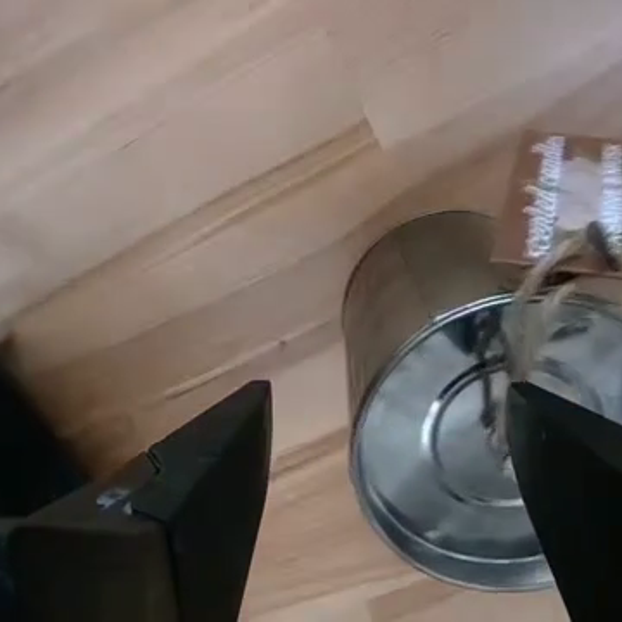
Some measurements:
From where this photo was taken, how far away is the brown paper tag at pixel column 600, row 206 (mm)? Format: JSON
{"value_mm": 120}
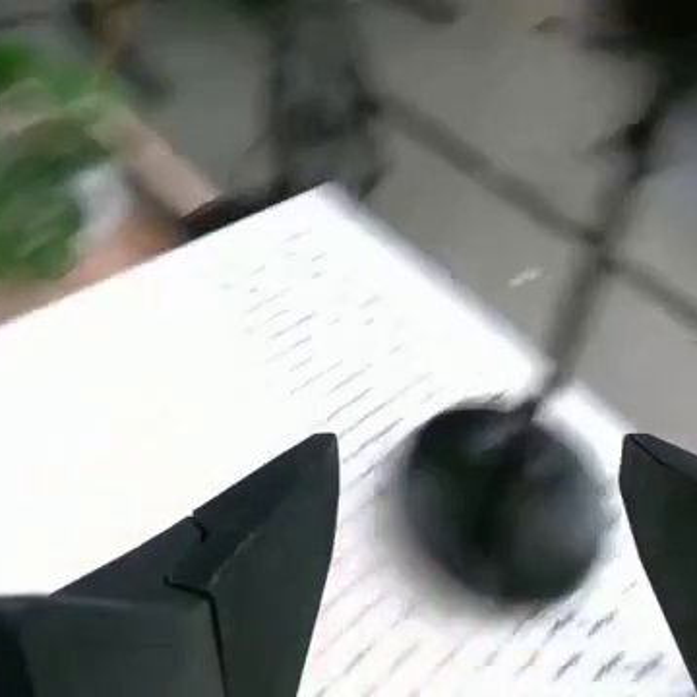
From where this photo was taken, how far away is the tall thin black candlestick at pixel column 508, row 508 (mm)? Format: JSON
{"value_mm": 190}
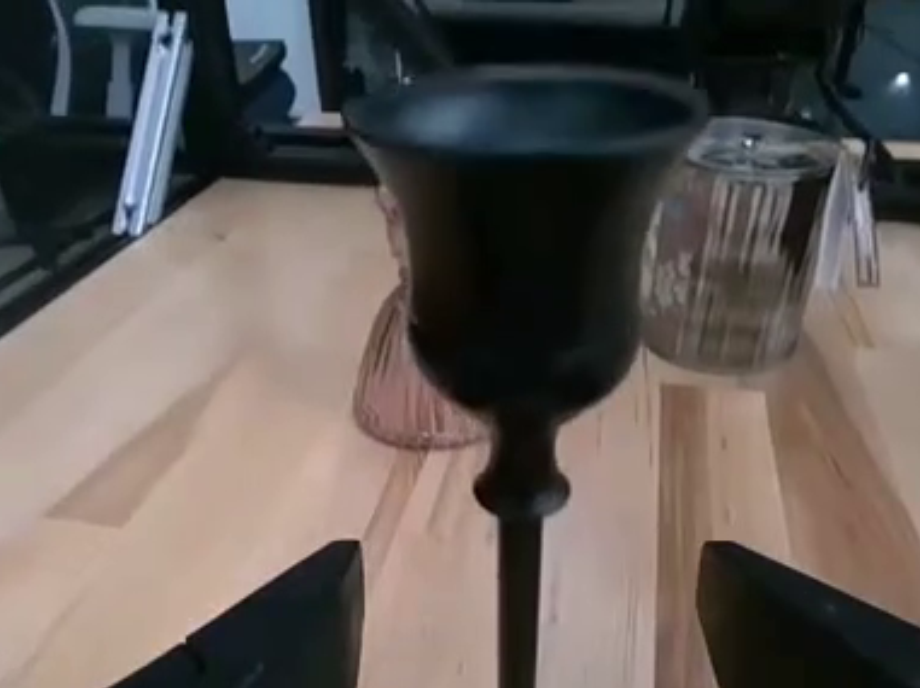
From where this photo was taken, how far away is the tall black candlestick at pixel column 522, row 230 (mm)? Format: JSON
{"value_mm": 60}
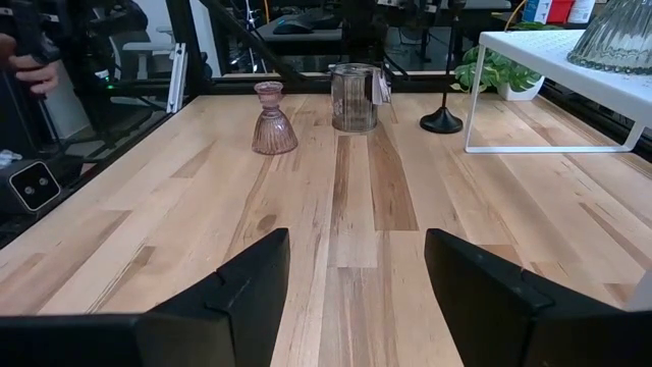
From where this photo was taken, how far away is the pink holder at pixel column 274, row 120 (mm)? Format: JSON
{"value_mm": 471}
